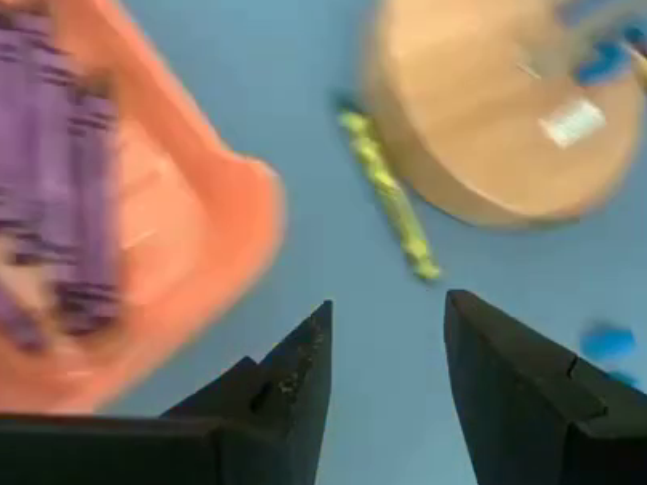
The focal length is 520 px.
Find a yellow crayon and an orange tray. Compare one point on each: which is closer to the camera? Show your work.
Yellow crayon: at (404, 220), depth ≈ 22.7 cm
Orange tray: at (200, 218), depth ≈ 20.0 cm
Compare the depths: 20.0 < 22.7
Closer: orange tray
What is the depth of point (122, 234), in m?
0.188
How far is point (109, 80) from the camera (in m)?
0.190
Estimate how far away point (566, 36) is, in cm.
23.9
